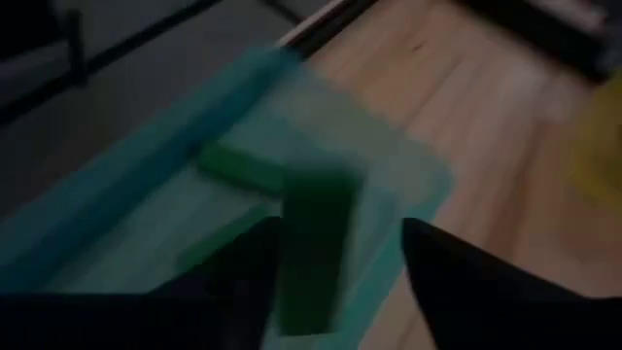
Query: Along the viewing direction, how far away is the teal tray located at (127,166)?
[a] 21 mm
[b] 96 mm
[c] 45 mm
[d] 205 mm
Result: d
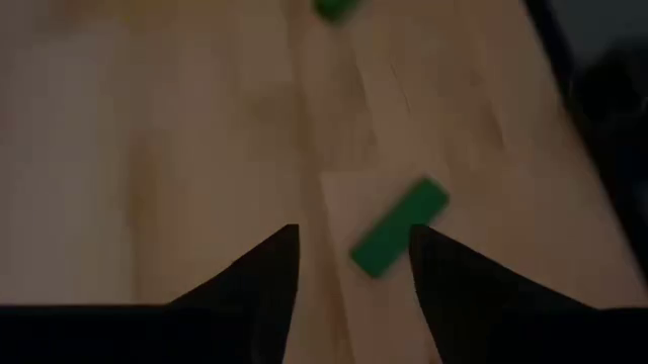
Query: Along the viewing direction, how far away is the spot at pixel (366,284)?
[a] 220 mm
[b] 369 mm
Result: a
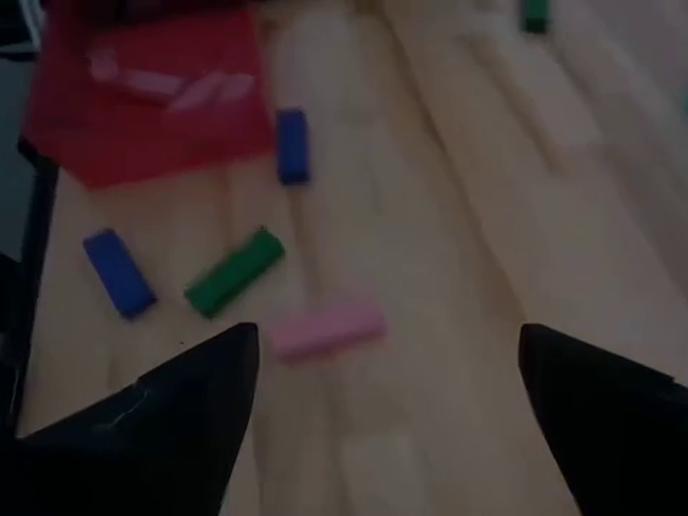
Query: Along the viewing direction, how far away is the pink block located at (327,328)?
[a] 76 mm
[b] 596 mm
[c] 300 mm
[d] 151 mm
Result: c
